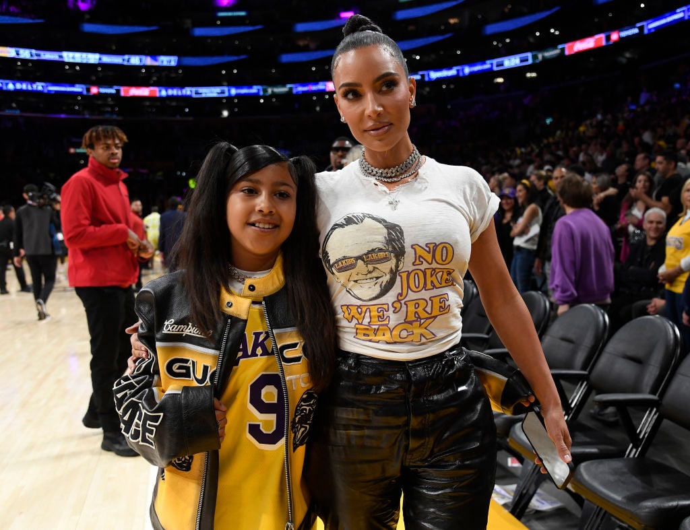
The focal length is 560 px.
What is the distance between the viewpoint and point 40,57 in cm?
1986

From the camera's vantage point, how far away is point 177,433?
1.11 metres

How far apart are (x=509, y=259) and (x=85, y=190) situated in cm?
414

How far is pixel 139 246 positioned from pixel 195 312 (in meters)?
2.11

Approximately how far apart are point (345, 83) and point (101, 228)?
83.6 inches

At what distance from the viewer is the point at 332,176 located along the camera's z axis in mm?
1360

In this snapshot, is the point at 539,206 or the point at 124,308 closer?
the point at 124,308

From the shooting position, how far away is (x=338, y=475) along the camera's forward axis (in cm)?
121

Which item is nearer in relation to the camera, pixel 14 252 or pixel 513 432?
pixel 513 432

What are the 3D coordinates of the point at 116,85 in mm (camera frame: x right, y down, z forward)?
(-8848, -6933, 21797)

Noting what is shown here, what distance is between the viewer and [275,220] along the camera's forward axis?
4.10 feet

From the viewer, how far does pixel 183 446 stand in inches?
44.0

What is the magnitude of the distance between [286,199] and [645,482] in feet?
5.09

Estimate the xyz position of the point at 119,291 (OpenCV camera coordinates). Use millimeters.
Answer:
(-1236, 144, 3090)

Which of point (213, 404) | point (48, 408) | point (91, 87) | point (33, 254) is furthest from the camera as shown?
point (91, 87)

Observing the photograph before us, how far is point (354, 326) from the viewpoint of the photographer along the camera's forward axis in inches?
48.1

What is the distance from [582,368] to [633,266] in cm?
215

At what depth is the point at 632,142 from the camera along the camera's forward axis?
32.0 ft

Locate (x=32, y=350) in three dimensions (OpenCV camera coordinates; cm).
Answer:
(-302, 83, 546)

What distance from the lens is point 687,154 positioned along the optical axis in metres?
7.84

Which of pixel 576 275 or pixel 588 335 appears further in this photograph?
pixel 576 275

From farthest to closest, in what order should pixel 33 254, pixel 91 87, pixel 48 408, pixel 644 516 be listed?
pixel 91 87 → pixel 33 254 → pixel 48 408 → pixel 644 516

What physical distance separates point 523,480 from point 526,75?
1860 cm
